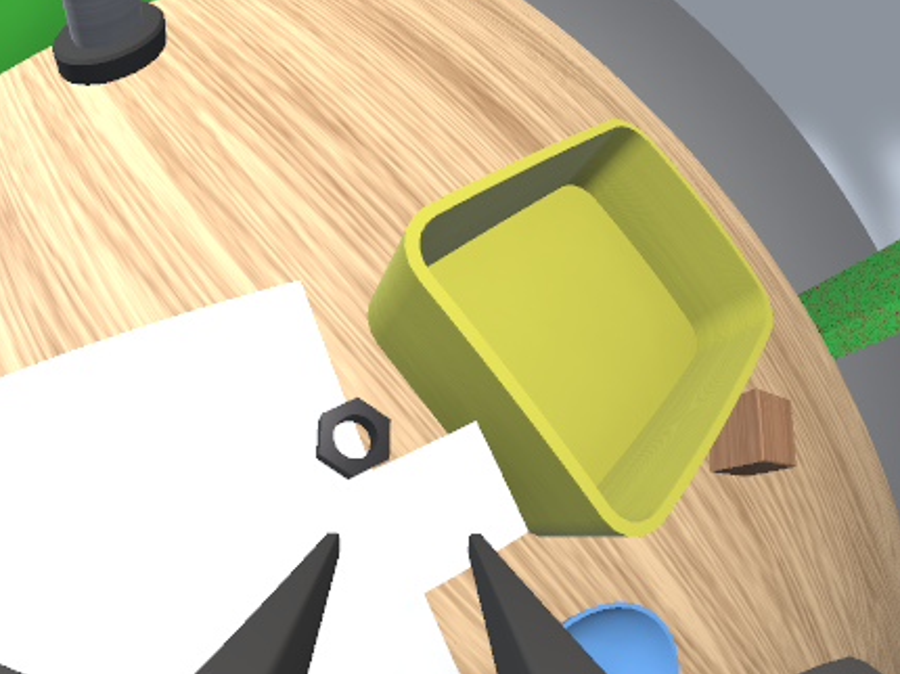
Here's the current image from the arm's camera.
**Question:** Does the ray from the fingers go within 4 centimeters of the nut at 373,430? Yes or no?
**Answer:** yes

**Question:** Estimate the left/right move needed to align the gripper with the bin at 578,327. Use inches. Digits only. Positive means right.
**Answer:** 4.3

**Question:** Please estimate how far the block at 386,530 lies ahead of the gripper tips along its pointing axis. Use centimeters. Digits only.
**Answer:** 5.8

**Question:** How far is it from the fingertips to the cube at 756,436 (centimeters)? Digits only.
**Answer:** 27.0

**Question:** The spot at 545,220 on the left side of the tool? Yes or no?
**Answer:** no

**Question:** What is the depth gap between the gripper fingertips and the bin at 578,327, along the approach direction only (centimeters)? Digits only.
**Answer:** 17.1

